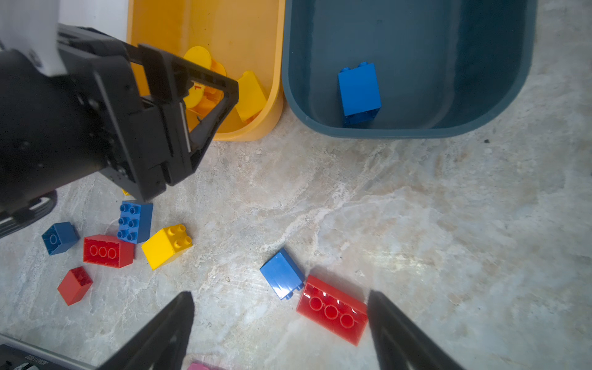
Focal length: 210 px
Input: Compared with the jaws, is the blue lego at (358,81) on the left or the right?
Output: Right
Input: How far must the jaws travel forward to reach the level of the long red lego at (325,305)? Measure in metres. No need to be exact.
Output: 0.07m
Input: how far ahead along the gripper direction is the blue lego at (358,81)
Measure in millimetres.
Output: 143mm
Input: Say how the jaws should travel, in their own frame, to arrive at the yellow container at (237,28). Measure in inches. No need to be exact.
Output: 2in to the left, 5in up, 10in forward
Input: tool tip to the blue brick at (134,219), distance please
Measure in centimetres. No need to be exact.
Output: 25cm
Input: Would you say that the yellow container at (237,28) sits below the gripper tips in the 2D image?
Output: No
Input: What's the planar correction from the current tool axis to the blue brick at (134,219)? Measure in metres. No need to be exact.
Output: 0.19m to the left, 0.07m down
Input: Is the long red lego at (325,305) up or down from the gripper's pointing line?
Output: Down
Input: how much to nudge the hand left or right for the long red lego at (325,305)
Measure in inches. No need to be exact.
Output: 2in to the right
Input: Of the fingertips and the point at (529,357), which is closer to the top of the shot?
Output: The fingertips
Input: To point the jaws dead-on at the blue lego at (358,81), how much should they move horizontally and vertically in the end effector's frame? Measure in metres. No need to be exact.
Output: 0.07m to the right, 0.08m up
